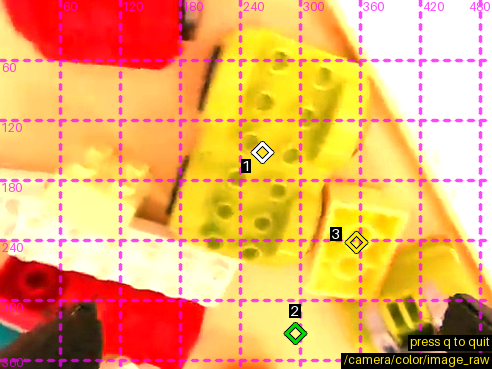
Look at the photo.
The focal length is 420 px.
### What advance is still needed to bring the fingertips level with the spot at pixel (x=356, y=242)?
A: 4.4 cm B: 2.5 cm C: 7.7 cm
C

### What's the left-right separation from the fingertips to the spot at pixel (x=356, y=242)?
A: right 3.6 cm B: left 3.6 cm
A

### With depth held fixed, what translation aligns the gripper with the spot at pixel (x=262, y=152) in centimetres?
left 0.3 cm, then up 0.7 cm

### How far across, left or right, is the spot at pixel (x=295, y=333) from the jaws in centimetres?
right 1.3 cm

